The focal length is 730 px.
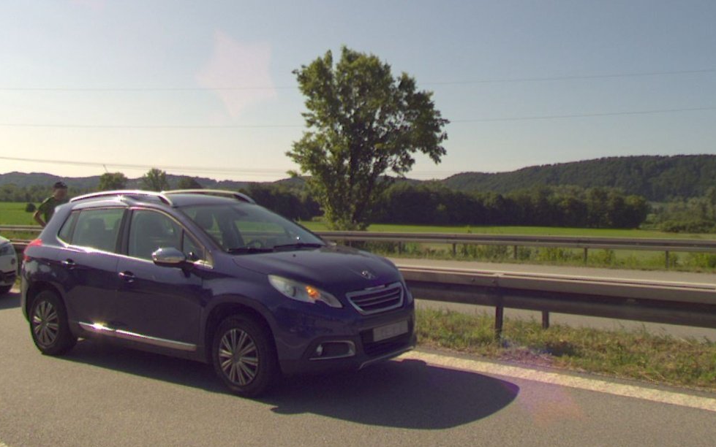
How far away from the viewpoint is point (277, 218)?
268 inches

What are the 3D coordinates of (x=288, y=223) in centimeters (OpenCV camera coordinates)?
(-67, -1, 696)

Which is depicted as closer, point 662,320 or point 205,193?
point 662,320

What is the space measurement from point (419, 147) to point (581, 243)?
35.4ft

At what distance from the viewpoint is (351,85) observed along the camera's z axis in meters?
29.8

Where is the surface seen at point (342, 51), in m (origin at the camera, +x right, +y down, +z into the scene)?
(-0.70, -7.25, 31.30)

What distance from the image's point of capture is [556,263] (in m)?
20.9

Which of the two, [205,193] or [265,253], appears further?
[205,193]

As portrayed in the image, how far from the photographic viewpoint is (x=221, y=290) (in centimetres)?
544

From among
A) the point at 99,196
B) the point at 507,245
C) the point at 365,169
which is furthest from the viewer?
the point at 365,169

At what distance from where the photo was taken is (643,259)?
2285cm

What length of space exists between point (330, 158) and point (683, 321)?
2657cm

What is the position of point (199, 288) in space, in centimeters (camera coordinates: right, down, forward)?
(-124, 49, 561)

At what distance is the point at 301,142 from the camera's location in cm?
2968

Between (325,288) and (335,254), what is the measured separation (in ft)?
2.23

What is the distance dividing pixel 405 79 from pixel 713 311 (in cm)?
2569

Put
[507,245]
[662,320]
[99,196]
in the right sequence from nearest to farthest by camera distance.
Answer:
1. [662,320]
2. [99,196]
3. [507,245]

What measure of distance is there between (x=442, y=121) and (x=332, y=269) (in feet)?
83.2

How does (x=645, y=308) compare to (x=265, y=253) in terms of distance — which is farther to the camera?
(x=645, y=308)

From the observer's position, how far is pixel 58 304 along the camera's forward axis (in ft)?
21.8

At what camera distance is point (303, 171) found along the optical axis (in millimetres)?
30742

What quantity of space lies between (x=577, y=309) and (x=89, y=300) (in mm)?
4302

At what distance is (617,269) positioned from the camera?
19.4m
